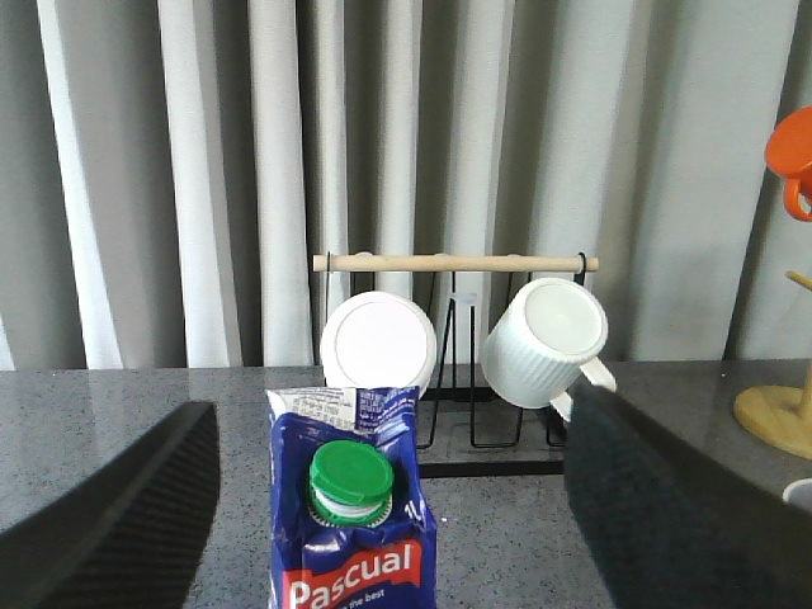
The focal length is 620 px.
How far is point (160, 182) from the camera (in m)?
0.655
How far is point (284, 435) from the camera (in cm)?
23.5
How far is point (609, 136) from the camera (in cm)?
63.8
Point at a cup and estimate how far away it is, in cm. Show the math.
Location: (548, 339)
Endpoints: (503, 316), (613, 390)
Span in the image = √((613 − 503)² + (390 − 316)²) = 133 px
Real span ≈ 10.0 cm
Depth = focal length × real span ÷ span in the image = 620 × 10.0 ÷ 133 = 46.6 cm
